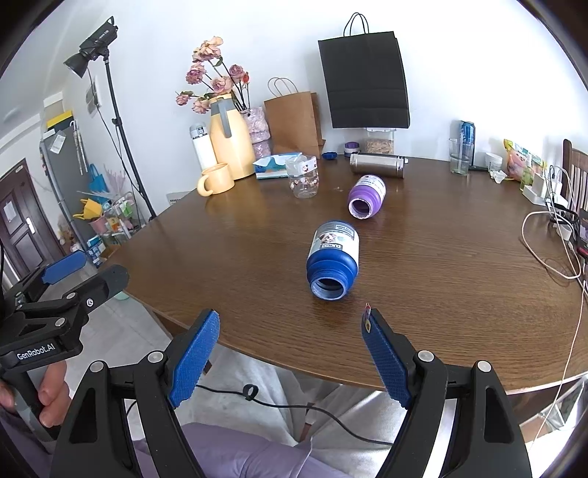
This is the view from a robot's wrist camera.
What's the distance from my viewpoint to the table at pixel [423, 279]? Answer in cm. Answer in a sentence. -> It's roughly 26.7 centimeters from the lens.
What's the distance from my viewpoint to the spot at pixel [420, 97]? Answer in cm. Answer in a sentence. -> It's roughly 55.6 centimeters from the lens.
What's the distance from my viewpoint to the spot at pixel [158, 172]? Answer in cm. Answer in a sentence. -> It's roughly 129.7 centimeters from the lens.
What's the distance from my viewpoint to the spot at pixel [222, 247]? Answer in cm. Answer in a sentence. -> It's roughly 41.5 centimeters from the lens.
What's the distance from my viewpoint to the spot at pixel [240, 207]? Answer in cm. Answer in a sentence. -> It's roughly 54.7 centimeters from the lens.
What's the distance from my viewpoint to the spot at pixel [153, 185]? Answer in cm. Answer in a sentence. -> It's roughly 139.8 centimeters from the lens.
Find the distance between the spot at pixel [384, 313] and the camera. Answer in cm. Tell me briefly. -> Close to 24.1 centimeters.
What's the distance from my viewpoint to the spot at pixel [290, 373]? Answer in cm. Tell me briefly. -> Depth: 41.2 centimeters.
